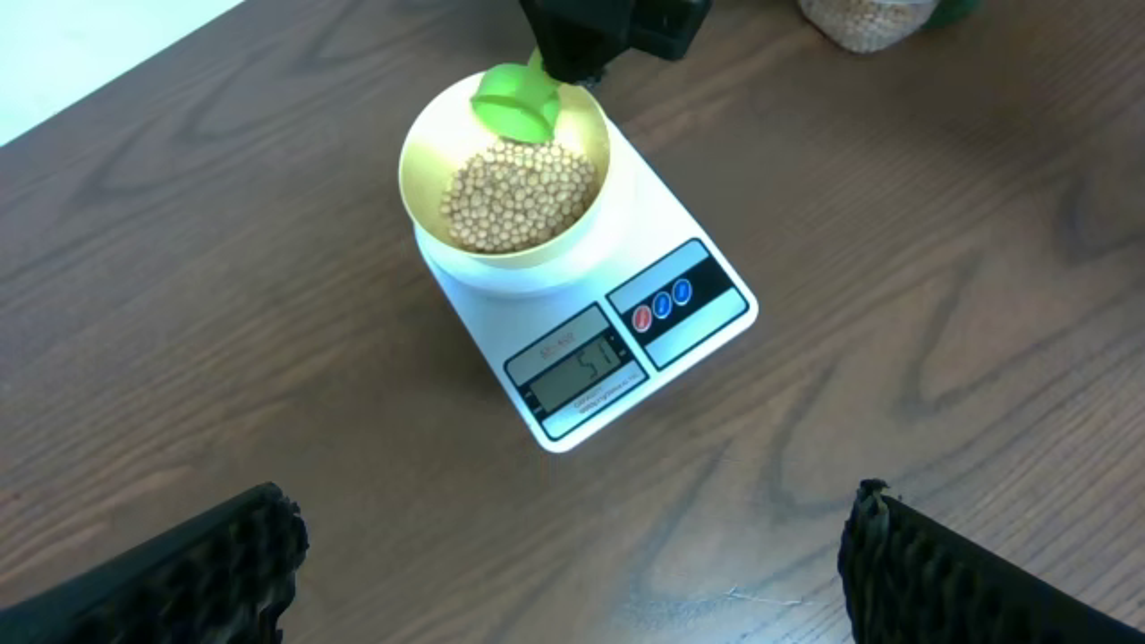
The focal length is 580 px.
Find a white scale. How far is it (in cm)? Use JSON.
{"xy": [594, 322], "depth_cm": 34.2}
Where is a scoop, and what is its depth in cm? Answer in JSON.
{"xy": [514, 101], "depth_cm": 28.5}
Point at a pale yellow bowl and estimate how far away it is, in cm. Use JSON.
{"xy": [448, 136], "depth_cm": 34.6}
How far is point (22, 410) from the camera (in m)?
0.39
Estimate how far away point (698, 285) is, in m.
0.34
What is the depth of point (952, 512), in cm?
30.6
